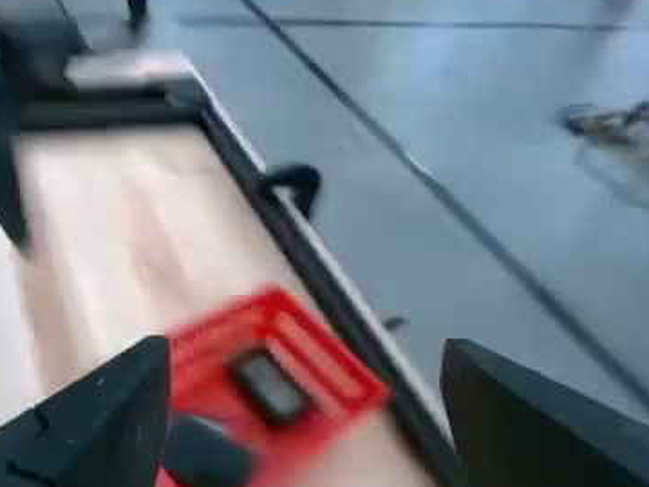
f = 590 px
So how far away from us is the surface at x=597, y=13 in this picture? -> 195.8 in.
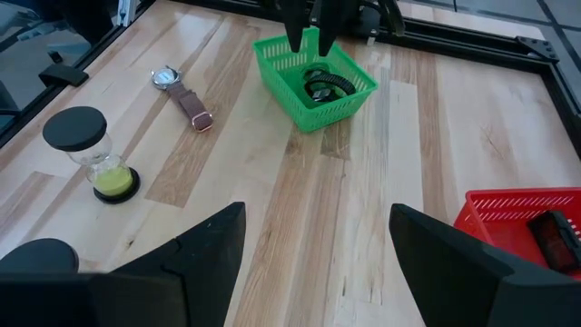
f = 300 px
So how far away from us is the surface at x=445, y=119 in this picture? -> 17.2 in.
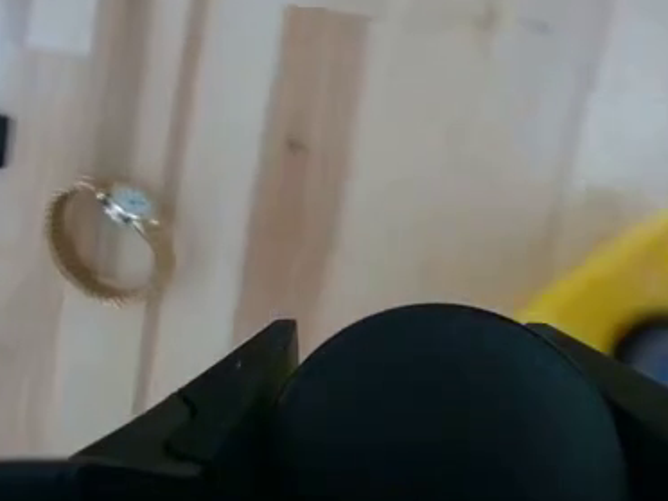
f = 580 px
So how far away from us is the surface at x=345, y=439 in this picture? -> 2.9 in.
